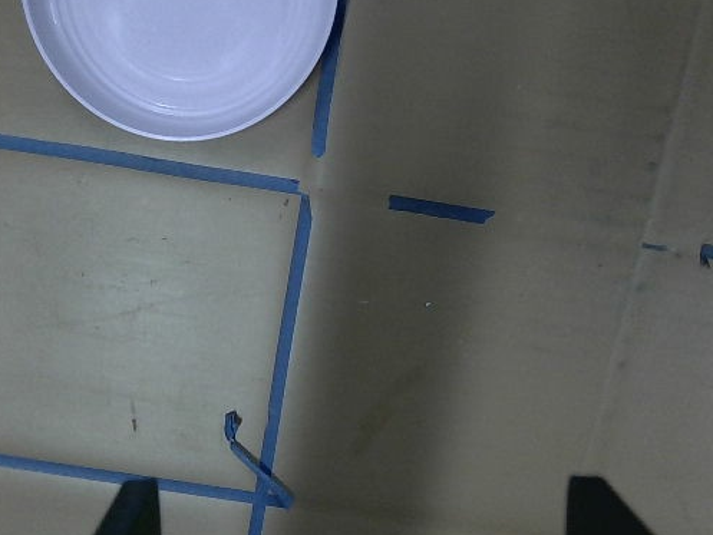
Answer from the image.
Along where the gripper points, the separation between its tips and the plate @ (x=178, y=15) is 30 cm.
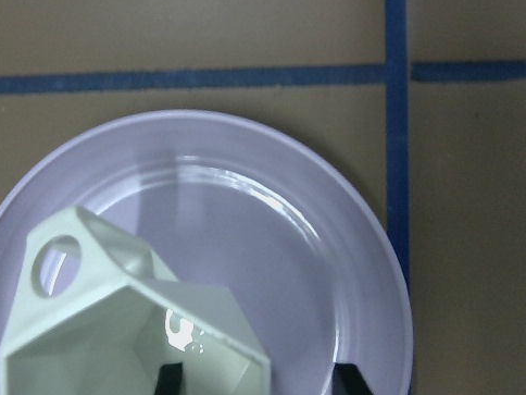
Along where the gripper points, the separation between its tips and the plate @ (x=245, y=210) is 8 cm.
